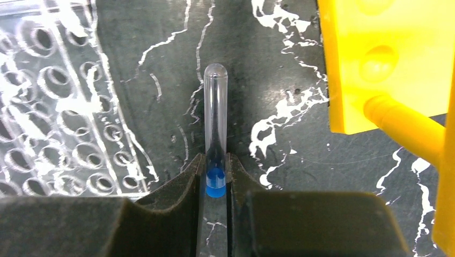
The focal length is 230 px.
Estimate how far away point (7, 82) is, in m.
0.136
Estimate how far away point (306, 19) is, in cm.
11.6
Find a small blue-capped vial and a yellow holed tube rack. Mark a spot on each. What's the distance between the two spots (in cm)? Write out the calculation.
Small blue-capped vial: at (215, 73), depth ≈ 12.2 cm
Yellow holed tube rack: at (424, 136), depth ≈ 8.3 cm
Gap in the image plane ≈ 8.4 cm
Depth gap = 12.2 - 8.3 = 3.9 cm
Straight-line distance = sqrt(gap in the image plane^2 + depth gap^2) = sqrt(8.4^2 + 3.9^2) = 9.3 cm
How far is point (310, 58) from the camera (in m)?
0.124
